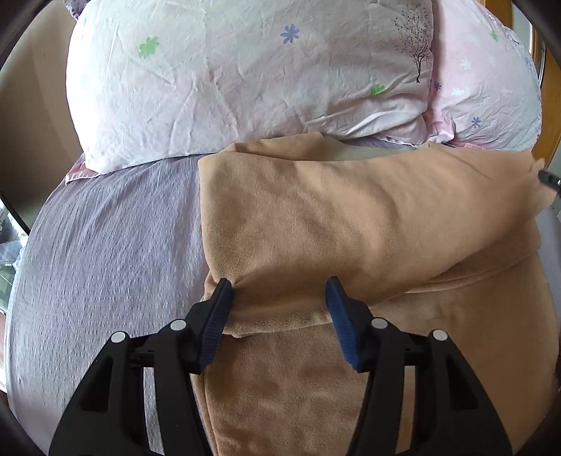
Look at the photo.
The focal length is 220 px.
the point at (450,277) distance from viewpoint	0.126 m
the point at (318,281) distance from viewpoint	0.124 m
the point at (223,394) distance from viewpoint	0.092 m
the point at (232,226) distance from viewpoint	0.143 m
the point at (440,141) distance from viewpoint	0.252 m
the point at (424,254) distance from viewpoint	0.124 m
